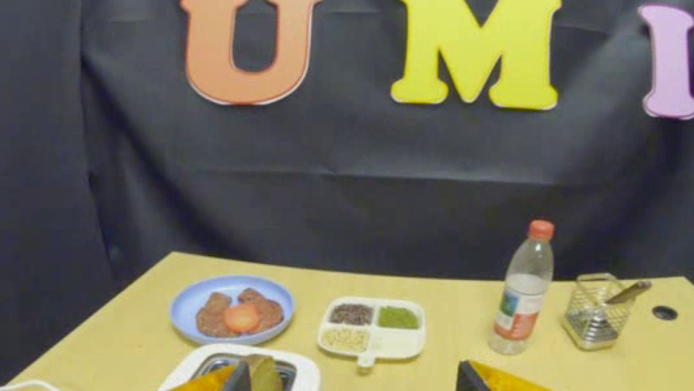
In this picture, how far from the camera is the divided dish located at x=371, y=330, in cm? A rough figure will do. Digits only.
61
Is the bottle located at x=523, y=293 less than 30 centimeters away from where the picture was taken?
no
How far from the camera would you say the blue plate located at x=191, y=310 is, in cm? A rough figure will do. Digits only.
63
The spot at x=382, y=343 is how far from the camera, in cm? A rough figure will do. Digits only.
58
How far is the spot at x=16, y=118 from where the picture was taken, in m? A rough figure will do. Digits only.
0.64
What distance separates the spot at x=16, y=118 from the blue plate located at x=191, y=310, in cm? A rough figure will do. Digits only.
58
